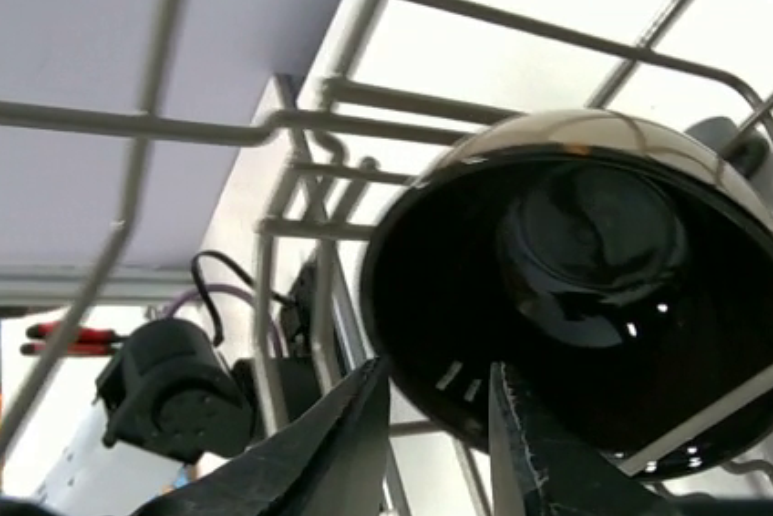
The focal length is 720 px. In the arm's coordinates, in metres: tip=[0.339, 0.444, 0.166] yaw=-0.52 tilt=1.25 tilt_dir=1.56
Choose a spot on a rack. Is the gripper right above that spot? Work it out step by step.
Rack: pixel (310, 181)
Going straight down, the gripper lands at: (692, 374)
Offset right in the picture: about -0.060 m
Offset up in the picture: about 0.053 m
Picture right, in the arm's axes = (cos(yaw), sin(yaw)) = (cos(-0.52), sin(-0.52)) = (0.868, -0.497)
Picture up, in the arm's axes = (-sin(yaw), cos(yaw)) = (0.497, 0.868)
Move = offset right * picture right + offset up * picture up = -0.060 * (0.868, -0.497) + 0.053 * (0.497, 0.868) = (-0.026, 0.076) m
New position = tip + move = (0.339, 0.444) + (-0.026, 0.076) = (0.313, 0.520) m
Distance to move = sqrt((-0.026)^2 + 0.076^2) = 0.080 m
Lined up (within 0.02 m)? 0.080 >= 0.02, so no
